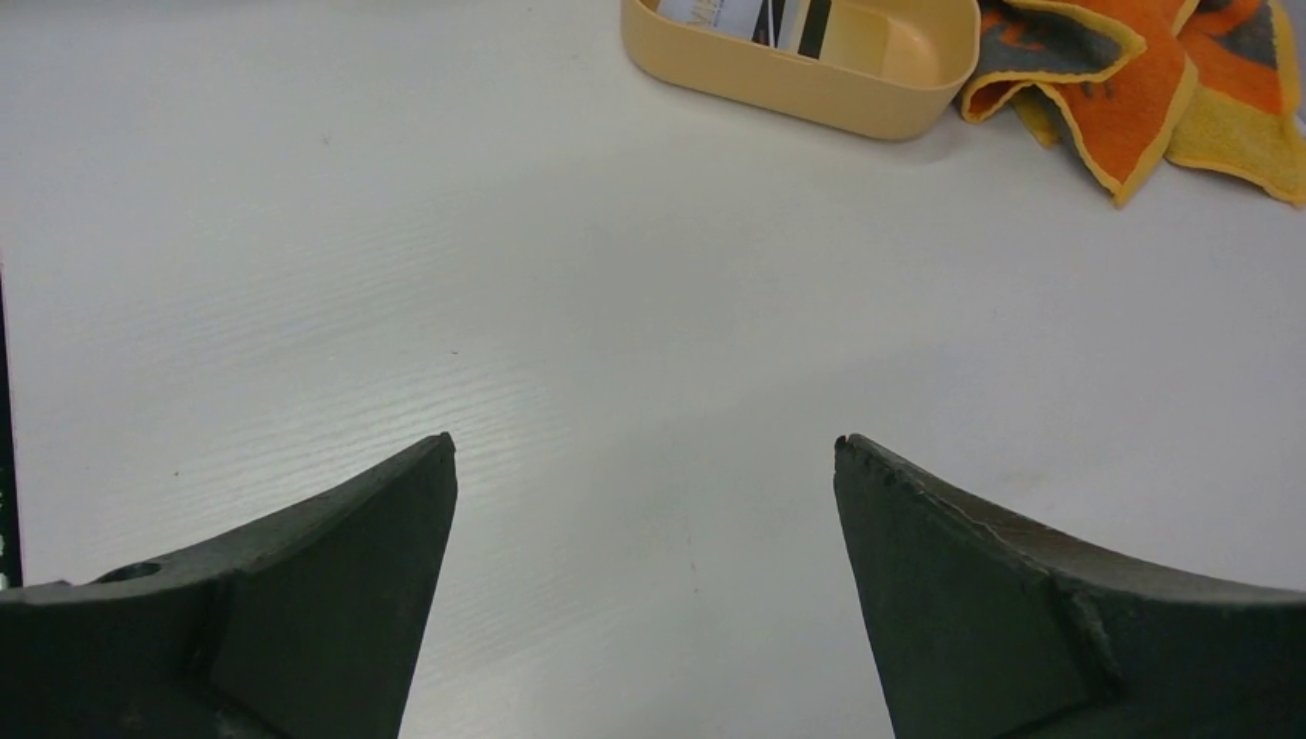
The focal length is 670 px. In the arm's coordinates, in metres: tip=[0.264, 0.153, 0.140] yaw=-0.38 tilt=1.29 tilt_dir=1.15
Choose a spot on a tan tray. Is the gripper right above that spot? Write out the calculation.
Tan tray: pixel (877, 88)
Going straight down, the gripper lands at: (605, 538)
Offset right in the image ≈ 0.127 m
Offset up in the image ≈ 0.216 m
Image right, in the arm's axes = (cos(yaw), sin(yaw)) = (cos(-0.38), sin(-0.38)) = (0.929, -0.371)
Image up, in the arm's axes = (-sin(yaw), cos(yaw)) = (0.371, 0.929)
Move = offset right × image right + offset up × image up = 0.127 × (0.929, -0.371) + 0.216 × (0.371, 0.929) = (0.198, 0.154) m
New position = tip + move = (0.264, 0.153) + (0.198, 0.154) = (0.462, 0.307) m
Distance to move = √(0.198² + 0.154²) = 0.251 m
Lined up (within 0.02 m)? 0.251 ≥ 0.02, so no
